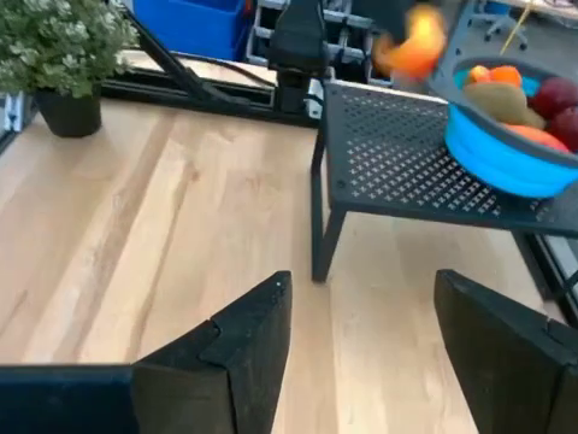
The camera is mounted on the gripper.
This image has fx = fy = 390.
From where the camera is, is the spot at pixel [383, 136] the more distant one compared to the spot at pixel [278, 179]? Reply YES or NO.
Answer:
NO
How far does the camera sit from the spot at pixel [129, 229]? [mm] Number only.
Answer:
468
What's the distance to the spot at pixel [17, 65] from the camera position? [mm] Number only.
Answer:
428
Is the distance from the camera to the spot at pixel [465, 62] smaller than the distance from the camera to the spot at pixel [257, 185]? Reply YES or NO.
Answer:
YES
